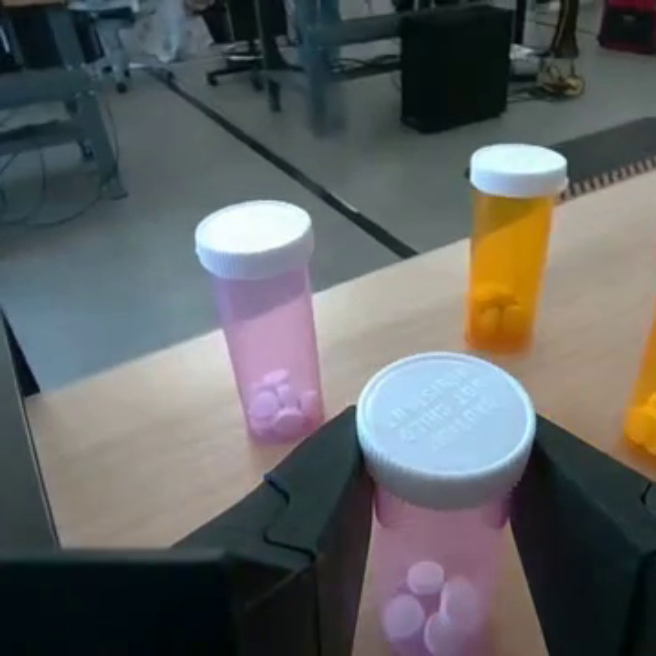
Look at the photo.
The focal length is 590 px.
Estimate how far from the lens the white cap at (445, 407) is. In cm, please. Just the number.
9.0
Not the length, the width: how wide is the white cap at (445, 407), in cm? Just the number.
2.6
